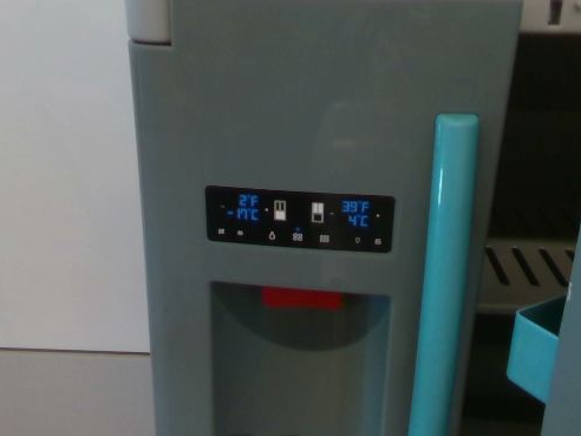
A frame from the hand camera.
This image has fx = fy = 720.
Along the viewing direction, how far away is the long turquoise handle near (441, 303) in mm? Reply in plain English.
Estimated at 340 mm.
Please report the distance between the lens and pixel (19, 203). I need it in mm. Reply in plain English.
About 588 mm.
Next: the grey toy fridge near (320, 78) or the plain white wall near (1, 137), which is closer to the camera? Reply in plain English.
The closer one is the grey toy fridge.
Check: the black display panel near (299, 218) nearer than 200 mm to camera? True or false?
false
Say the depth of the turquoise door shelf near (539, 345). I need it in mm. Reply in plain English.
It's about 325 mm away.
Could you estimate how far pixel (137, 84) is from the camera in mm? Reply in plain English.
About 321 mm.
